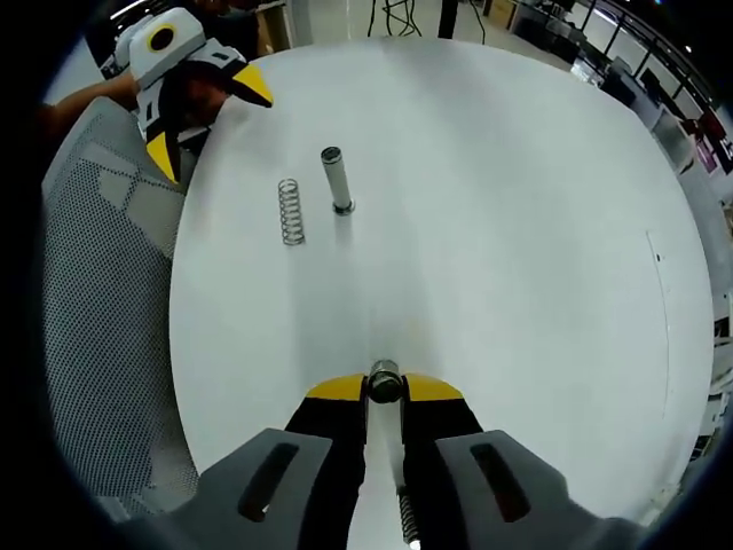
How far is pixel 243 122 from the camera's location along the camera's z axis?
0.713 ft

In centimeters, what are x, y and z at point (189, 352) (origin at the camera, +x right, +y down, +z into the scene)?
(-14.5, 6.2, 14.1)

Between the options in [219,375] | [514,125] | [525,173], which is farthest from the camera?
[514,125]

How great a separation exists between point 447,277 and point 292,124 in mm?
212

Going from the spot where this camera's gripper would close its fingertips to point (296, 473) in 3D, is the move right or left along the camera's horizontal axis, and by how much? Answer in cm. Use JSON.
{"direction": "left", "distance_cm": 2.3}

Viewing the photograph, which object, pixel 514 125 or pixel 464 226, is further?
pixel 514 125

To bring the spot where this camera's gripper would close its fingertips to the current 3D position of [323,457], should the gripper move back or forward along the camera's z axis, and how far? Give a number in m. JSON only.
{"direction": "back", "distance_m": 0.078}

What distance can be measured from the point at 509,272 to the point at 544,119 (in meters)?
0.255

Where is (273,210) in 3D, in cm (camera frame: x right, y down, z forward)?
(-8.0, -4.9, 17.5)

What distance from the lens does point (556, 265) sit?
158mm

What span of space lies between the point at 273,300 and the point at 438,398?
12.1 centimetres

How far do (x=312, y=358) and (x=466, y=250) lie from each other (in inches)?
4.95

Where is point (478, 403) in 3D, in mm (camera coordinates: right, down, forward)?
(66, 84, 130)

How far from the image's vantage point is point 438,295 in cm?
15.2

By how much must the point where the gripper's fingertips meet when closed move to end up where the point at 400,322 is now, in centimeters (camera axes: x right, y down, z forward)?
(1.1, -3.1, 2.2)

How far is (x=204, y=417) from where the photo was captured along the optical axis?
0.412 ft

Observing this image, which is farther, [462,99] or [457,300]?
[462,99]

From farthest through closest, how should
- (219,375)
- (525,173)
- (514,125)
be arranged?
1. (514,125)
2. (525,173)
3. (219,375)

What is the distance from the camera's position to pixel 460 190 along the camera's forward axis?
6.97 inches

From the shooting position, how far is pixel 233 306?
0.499ft

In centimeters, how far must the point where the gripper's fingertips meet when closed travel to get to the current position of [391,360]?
1.8

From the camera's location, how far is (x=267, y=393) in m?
0.134

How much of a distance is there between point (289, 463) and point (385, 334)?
0.346 feet

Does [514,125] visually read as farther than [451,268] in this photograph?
Yes

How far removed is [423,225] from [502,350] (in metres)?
0.103

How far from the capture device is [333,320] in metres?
0.149

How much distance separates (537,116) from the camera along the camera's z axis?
0.221 m
